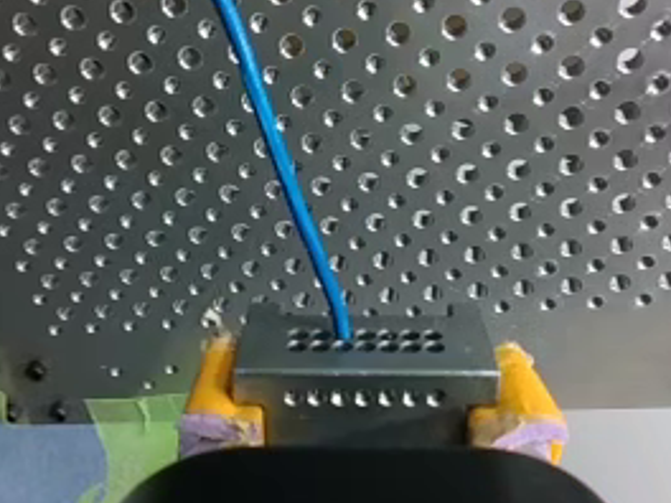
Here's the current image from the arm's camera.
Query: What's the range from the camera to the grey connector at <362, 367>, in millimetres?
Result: Looks like 116 millimetres.
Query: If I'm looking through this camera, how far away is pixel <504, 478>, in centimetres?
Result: Maybe 8.1 centimetres.
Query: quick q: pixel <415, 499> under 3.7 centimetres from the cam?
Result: no
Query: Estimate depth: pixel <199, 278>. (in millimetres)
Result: The camera is 354 millimetres from pixel <199, 278>.
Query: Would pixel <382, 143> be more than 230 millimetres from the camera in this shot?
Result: yes
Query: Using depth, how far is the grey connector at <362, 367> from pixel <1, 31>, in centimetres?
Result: Looks like 24.4 centimetres.
